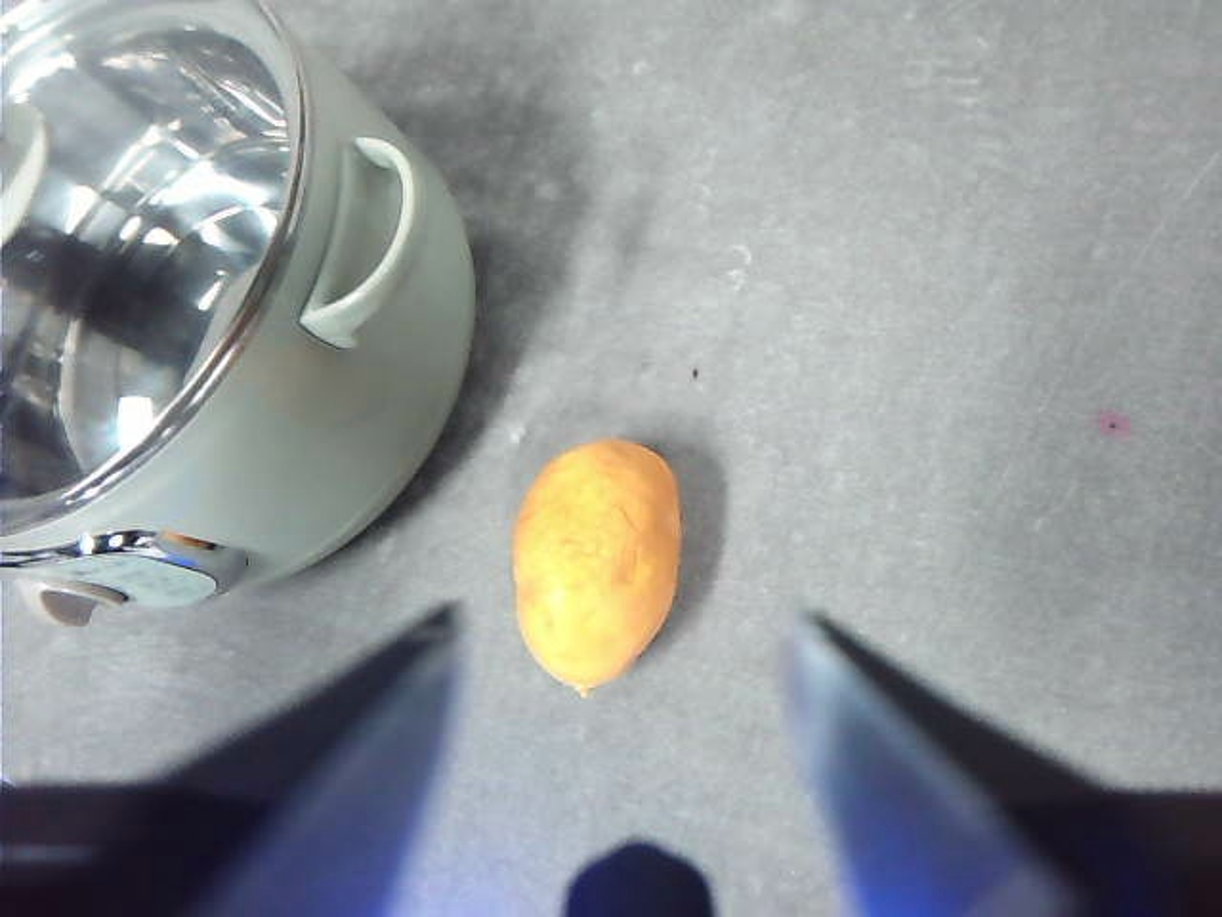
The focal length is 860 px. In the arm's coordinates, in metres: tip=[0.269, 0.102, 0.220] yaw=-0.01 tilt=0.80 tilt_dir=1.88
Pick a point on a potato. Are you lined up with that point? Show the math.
Potato: pixel (596, 562)
Where the gripper would land, going straight down: (796, 725)
Gap right in the image ≈ -0.059 m
Gap up in the image ≈ 0.050 m
Image right, in the arm's axes = (cos(yaw), sin(yaw)) = (cos(-0.01), sin(-0.01)) = (1.000, -0.010)
Image up, in the arm's axes = (-sin(yaw), cos(yaw)) = (0.010, 1.000)
Move = gap right · image right + gap up · image up = -0.059 · (1.000, -0.010) + 0.050 · (0.010, 1.000) = (-0.058, 0.051) m
Goal = tip + move = (0.269, 0.102) + (-0.058, 0.051) = (0.211, 0.153) m
Distance to move = √((-0.058)² + 0.051²) = 0.077 m
Lined up (within 0.02 m)? 0.077 ≥ 0.02, so no
